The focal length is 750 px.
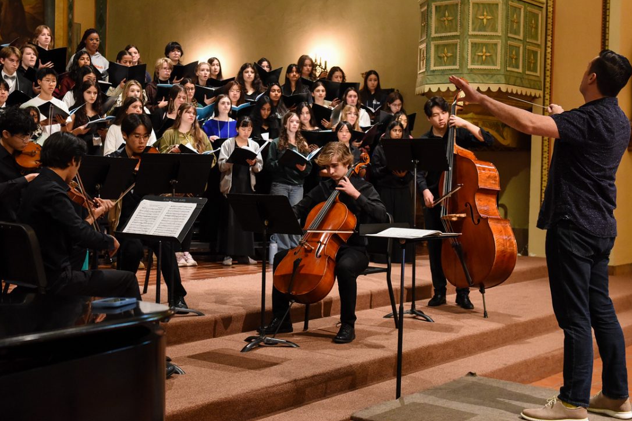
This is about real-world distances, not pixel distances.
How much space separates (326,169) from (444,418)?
6.26 ft

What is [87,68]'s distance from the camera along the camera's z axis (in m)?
6.82

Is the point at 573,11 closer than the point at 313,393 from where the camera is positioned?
No

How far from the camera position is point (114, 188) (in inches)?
166

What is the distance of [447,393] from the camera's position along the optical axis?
11.9 ft

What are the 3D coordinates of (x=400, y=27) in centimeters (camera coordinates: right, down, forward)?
(120, -261, 1068)

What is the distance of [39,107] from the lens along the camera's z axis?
5.62m

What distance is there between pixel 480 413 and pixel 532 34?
588 cm

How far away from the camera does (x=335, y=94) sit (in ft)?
28.1

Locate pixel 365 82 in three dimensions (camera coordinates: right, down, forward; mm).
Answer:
(629, -1636, 9597)

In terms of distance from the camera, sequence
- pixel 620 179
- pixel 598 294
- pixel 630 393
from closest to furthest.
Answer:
pixel 598 294, pixel 630 393, pixel 620 179

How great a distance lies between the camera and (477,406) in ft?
11.2

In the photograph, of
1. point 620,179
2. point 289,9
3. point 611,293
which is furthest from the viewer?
point 289,9

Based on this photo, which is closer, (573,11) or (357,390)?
(357,390)

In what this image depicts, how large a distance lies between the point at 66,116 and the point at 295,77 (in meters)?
3.80

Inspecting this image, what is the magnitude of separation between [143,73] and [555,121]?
5.26 metres

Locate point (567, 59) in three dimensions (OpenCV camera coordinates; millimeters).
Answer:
(2772, -1674, 8301)

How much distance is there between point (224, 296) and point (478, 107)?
13.7ft

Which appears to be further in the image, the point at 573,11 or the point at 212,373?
the point at 573,11

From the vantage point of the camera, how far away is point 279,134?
7.38 m

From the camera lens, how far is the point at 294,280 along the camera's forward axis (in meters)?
4.26

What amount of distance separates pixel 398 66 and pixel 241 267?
197 inches

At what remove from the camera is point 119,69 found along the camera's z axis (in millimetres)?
7515
